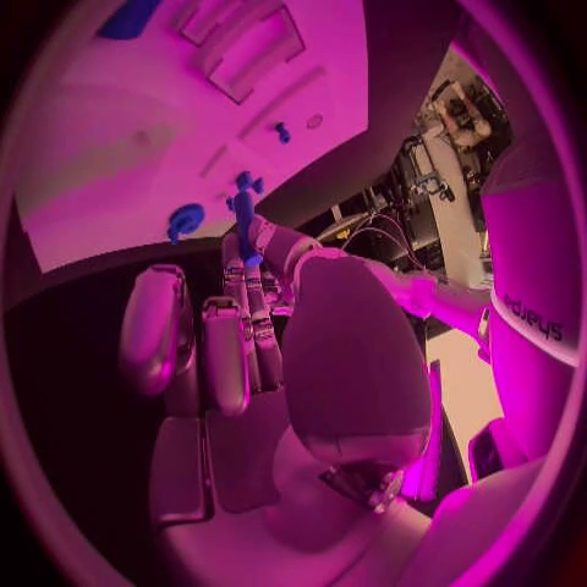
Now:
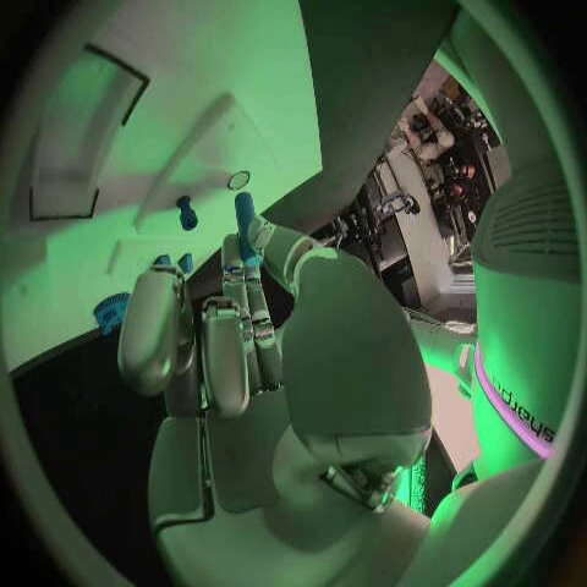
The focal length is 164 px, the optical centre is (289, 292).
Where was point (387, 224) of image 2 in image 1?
[420, 205]
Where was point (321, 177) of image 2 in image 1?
[363, 138]
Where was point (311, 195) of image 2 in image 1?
[355, 152]
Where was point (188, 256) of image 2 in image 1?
[260, 180]
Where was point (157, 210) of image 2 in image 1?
[260, 127]
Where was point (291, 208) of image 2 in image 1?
[338, 161]
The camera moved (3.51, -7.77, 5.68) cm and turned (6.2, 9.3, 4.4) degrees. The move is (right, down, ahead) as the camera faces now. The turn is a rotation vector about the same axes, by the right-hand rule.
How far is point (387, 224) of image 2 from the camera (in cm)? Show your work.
Match in image 1: (420, 205)
Lens distortion: too large to triangulate
Estimated depth: about 127.9 cm
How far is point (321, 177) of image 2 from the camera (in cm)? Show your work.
Match in image 1: (363, 138)
Lens distortion: too large to triangulate
Estimated depth: about 23.4 cm
